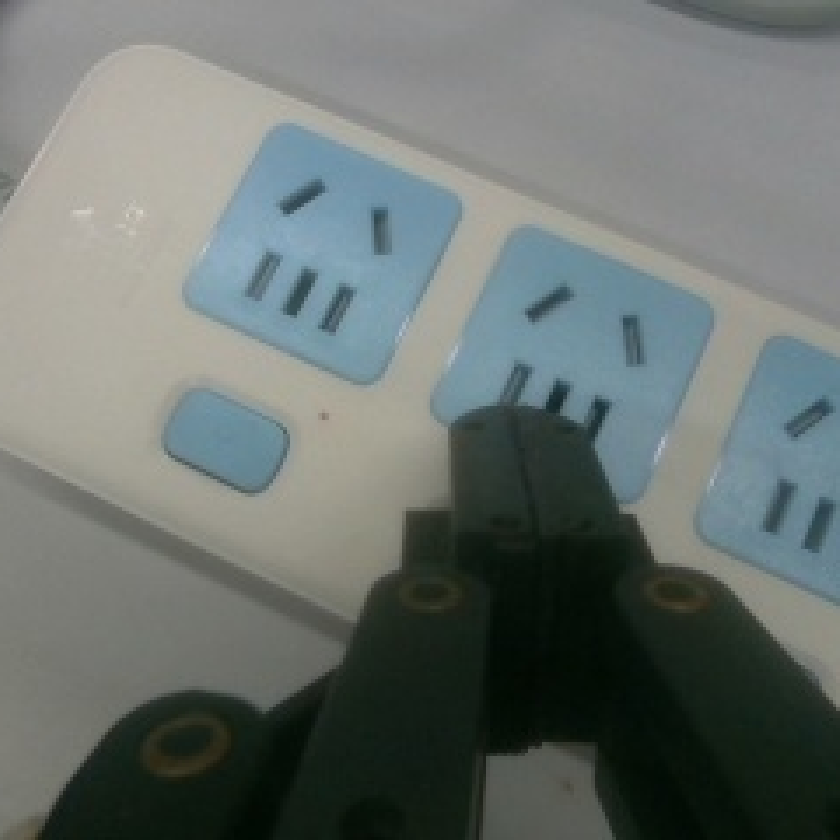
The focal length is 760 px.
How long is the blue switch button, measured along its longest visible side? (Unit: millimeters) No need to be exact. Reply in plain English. close to 17 millimeters
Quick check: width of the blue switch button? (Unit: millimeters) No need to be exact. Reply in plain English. About 11 millimeters, judging by the image.
